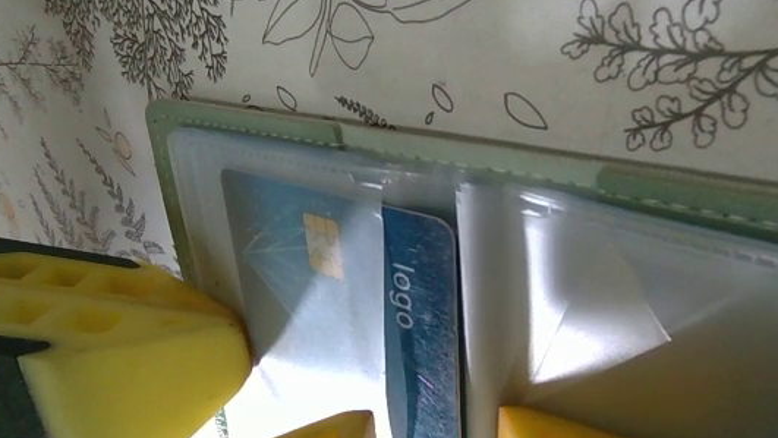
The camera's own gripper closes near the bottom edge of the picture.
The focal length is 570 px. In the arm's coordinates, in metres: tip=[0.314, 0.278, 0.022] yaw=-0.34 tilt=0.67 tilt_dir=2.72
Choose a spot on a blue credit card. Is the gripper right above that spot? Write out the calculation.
Blue credit card: at (421, 299)
Spot straight below the gripper: (457, 417)
Offset right in the picture: about -0.007 m
Offset up in the picture: about 0.021 m
Picture right, in the arm's axes = (cos(yaw), sin(yaw)) = (cos(-0.34), sin(-0.34)) = (0.943, -0.333)
Picture up, in the arm's axes = (-sin(yaw), cos(yaw)) = (0.333, 0.943)
Move = offset right * picture right + offset up * picture up = -0.007 * (0.943, -0.333) + 0.021 * (0.333, 0.943) = (0.000, 0.022) m
Target = tip + move = (0.314, 0.278) + (0.000, 0.022) = (0.314, 0.300) m
Distance to move = sqrt(0.000^2 + 0.022^2) = 0.022 m
Lined up (within 0.02 m)? 0.022 >= 0.02, so no
